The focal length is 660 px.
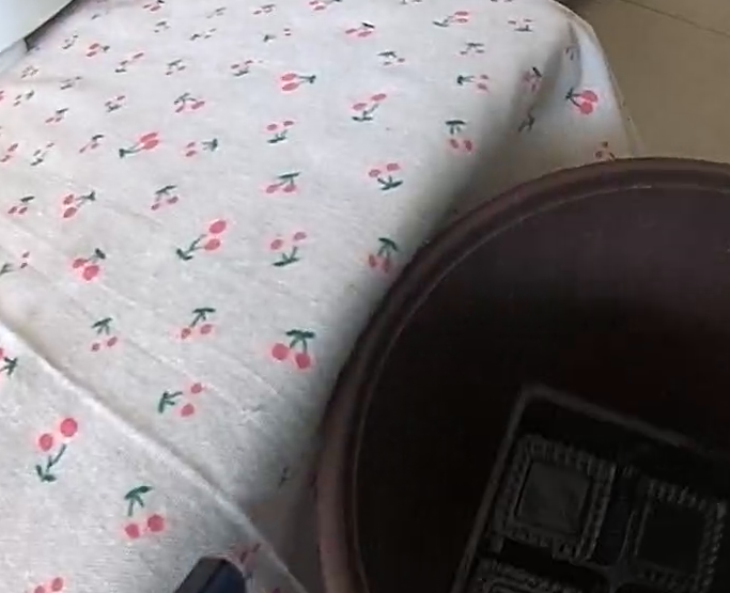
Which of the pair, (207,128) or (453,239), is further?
(207,128)

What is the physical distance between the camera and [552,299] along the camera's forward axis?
0.887ft

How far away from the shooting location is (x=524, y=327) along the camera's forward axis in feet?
0.895

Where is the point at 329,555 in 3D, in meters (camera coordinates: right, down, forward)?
(-0.011, 0.066, 0.162)

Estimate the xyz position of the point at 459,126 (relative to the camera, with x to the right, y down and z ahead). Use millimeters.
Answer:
(31, -59, 221)

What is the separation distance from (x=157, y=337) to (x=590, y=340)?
20.3cm

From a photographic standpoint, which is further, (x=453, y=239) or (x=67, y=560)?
(x=453, y=239)

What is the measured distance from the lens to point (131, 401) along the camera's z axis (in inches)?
6.53

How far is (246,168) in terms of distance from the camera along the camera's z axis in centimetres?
22.3

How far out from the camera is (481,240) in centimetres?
22.8

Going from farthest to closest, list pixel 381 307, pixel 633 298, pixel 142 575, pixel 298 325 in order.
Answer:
pixel 633 298
pixel 381 307
pixel 298 325
pixel 142 575

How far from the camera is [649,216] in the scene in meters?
0.249

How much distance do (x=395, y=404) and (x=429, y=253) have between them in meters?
0.050

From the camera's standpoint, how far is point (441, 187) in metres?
0.210

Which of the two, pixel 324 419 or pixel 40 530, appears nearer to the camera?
pixel 40 530

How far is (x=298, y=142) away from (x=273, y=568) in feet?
0.460

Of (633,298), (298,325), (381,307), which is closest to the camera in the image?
(298,325)

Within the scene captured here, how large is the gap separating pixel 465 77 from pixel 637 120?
0.536 m

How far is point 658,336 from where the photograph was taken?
0.298 meters

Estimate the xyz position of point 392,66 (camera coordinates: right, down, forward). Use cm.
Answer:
(0.8, -9.2, 25.2)

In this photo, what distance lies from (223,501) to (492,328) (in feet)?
0.458

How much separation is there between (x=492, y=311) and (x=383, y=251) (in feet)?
0.251

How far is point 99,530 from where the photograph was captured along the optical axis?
0.143m
